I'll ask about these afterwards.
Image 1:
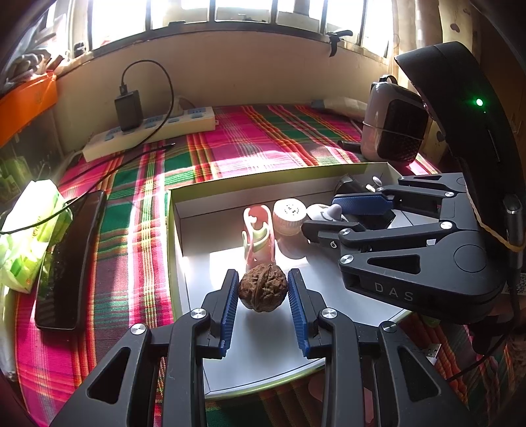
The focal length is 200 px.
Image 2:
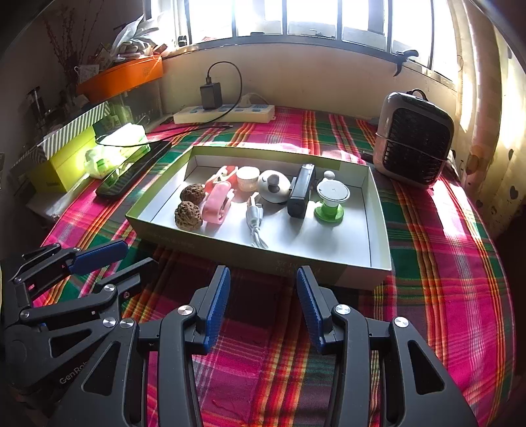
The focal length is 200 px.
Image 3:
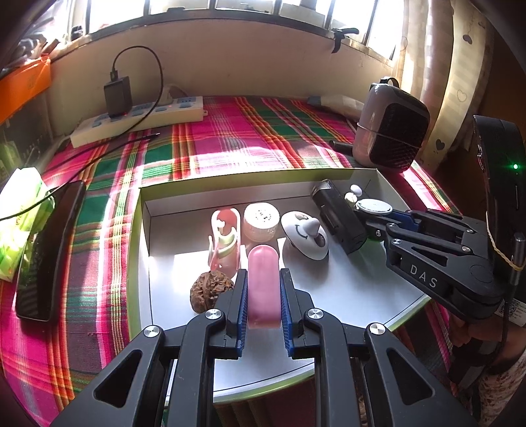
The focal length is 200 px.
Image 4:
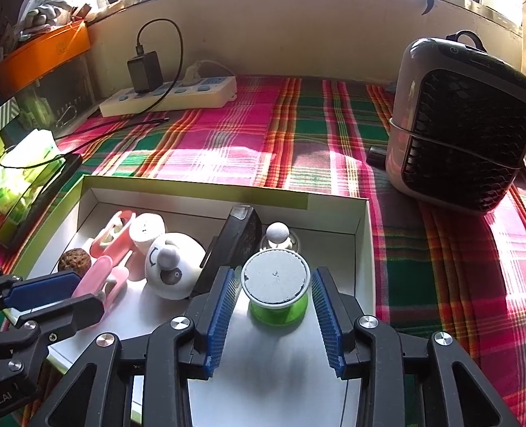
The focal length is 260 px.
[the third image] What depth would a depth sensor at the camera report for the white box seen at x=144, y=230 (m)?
0.138 m
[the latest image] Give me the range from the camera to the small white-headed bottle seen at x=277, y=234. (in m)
0.139 m
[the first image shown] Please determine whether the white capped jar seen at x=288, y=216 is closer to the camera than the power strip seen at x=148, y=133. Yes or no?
Yes
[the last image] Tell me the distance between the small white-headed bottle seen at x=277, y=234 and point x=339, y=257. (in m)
0.050 m
